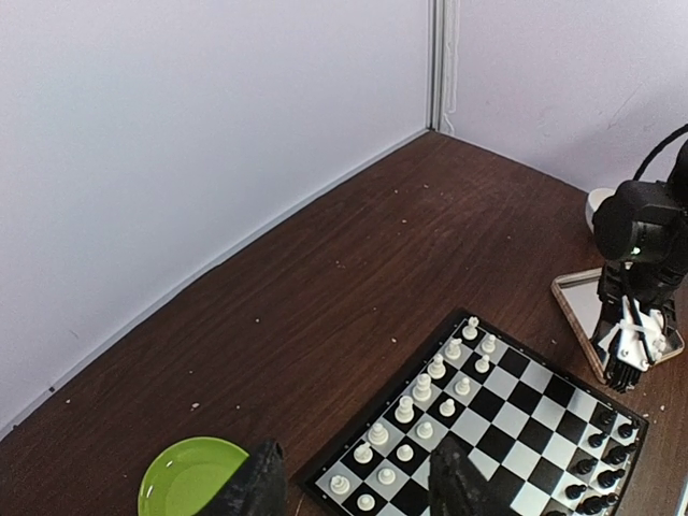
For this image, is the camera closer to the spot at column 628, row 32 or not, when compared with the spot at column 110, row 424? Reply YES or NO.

NO.

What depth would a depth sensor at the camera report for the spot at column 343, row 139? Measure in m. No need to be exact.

0.67 m.

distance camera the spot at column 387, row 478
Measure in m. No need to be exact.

0.30 m.

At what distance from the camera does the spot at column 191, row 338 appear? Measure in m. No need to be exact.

0.45 m.

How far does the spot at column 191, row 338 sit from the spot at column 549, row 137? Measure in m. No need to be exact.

0.78 m.

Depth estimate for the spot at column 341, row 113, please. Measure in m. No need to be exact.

0.63 m.

